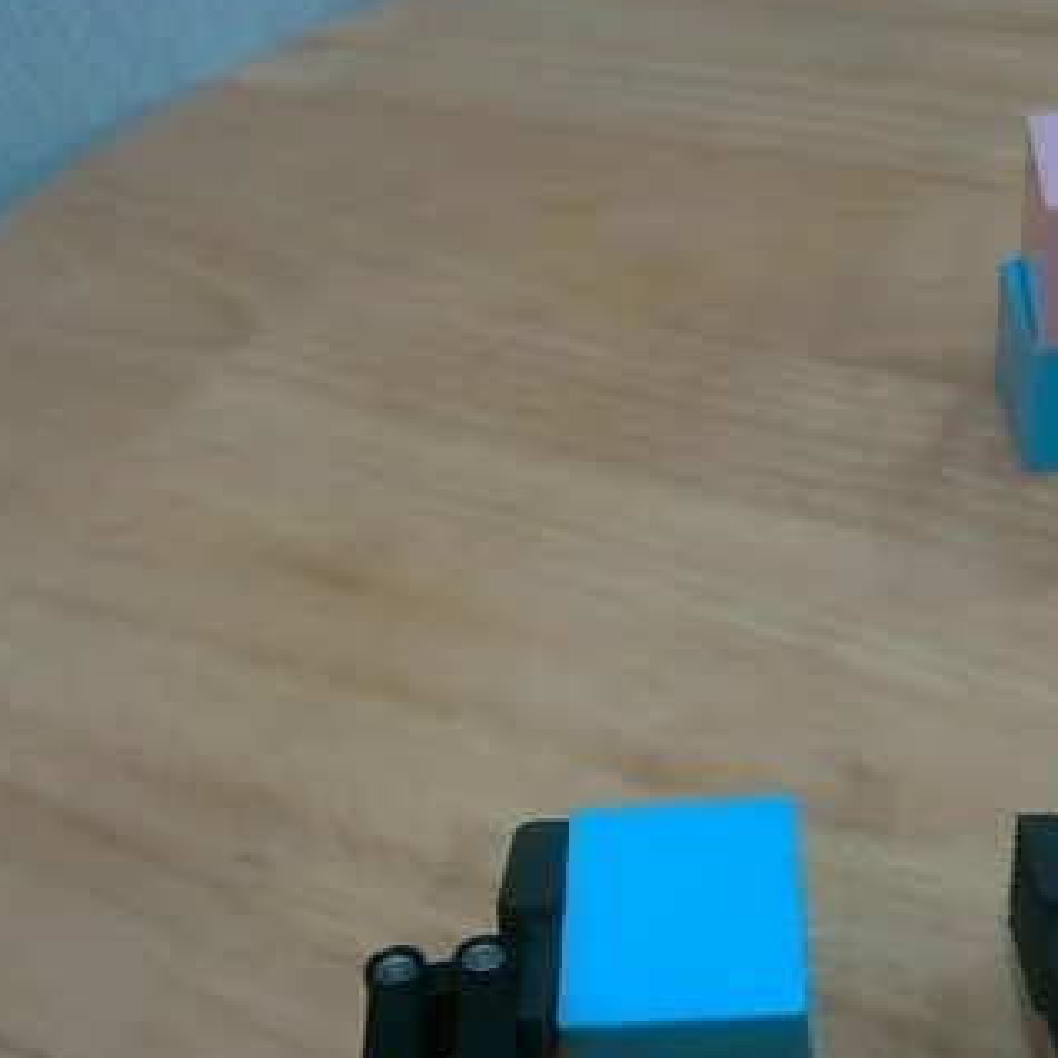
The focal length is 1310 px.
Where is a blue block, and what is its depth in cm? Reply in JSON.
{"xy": [680, 953], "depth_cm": 15.6}
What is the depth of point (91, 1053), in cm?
18.7
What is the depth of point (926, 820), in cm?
20.1
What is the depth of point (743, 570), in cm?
24.2
